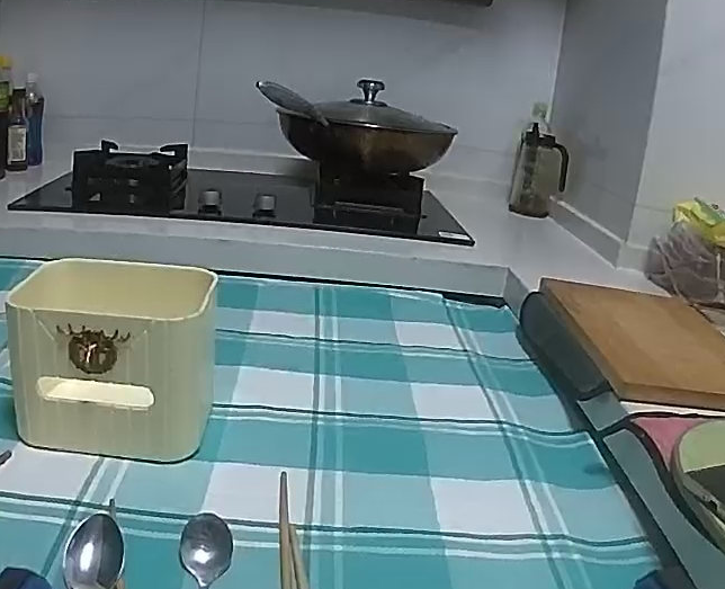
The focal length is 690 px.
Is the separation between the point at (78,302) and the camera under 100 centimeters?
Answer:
Yes.
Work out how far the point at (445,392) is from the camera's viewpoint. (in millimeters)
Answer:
Around 711 millimeters.
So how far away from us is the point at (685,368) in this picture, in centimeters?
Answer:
That's 64.5 centimeters.
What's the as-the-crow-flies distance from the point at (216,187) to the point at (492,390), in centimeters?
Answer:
Looks like 74.9 centimeters.
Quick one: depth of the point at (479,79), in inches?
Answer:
58.0 inches, roughly.
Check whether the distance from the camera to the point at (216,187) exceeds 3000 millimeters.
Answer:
No.
